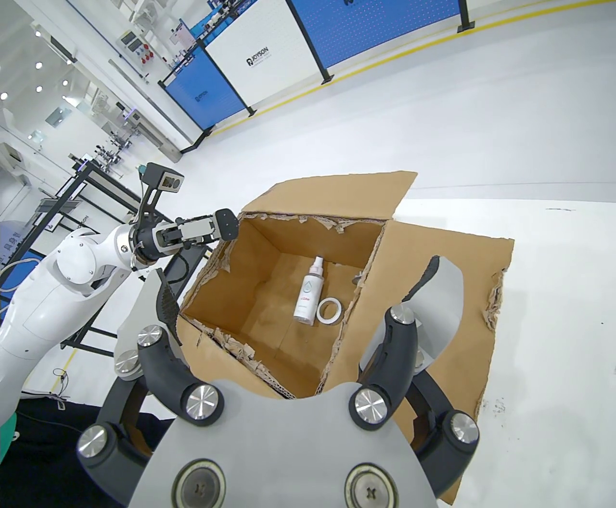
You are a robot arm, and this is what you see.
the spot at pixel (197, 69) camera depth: 131 in
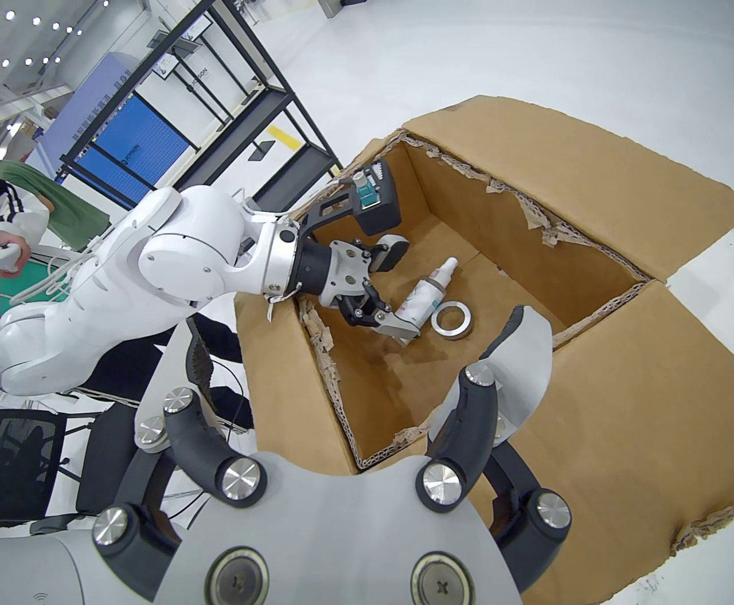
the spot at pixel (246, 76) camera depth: 131 in
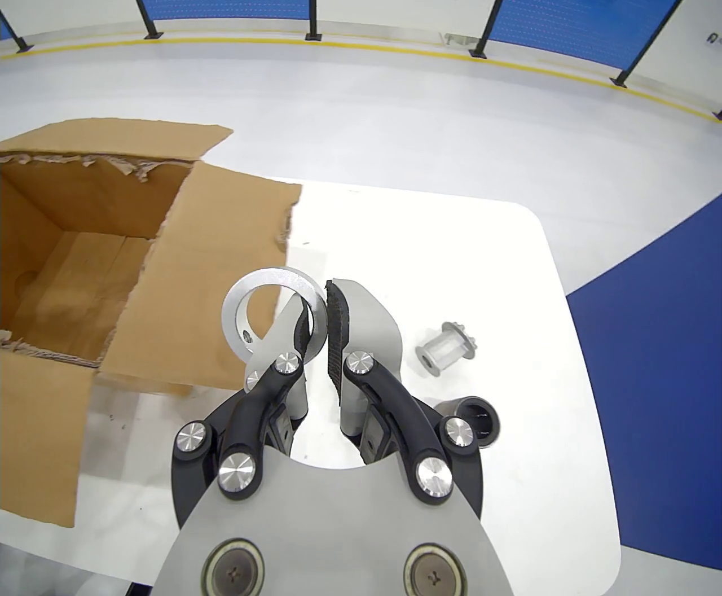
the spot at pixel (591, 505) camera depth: 12 in
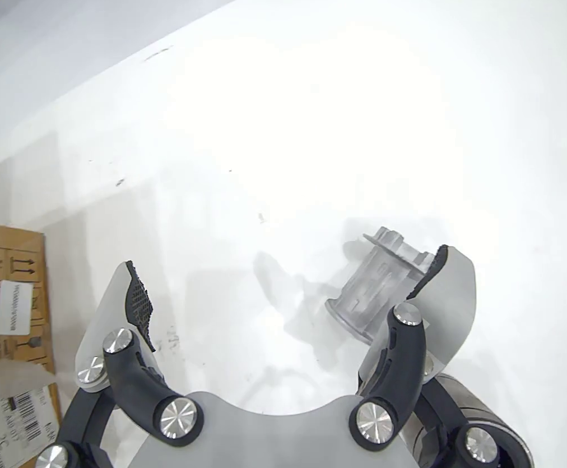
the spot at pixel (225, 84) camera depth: 10 in
